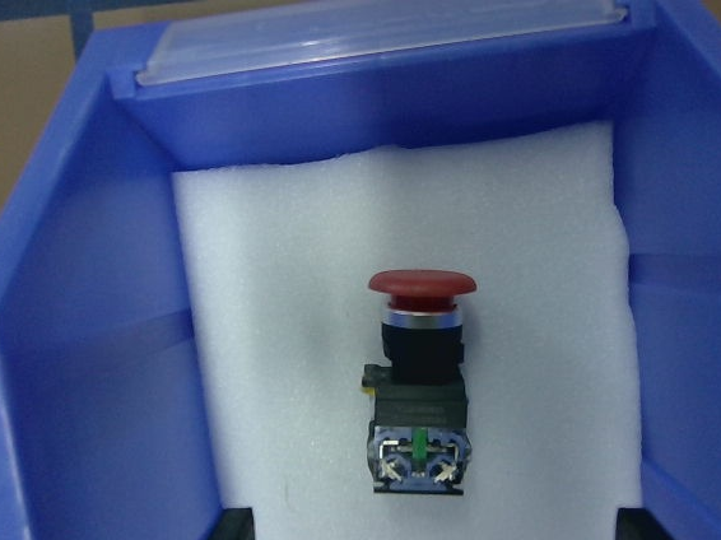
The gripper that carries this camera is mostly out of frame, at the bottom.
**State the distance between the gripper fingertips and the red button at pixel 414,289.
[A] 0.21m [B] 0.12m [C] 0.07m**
[C] 0.07m

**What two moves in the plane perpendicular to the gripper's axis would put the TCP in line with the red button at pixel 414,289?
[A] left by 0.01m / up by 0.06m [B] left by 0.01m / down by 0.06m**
[A] left by 0.01m / up by 0.06m

